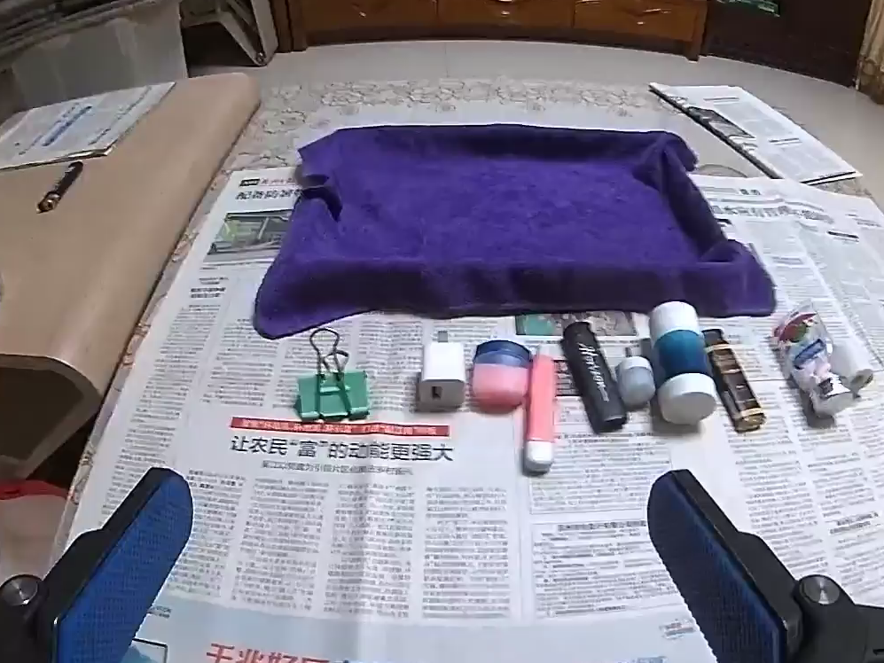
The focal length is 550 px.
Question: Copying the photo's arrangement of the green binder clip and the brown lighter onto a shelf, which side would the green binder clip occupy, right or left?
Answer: left

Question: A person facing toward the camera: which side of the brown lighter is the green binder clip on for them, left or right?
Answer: right

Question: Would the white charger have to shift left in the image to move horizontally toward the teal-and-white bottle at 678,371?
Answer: no

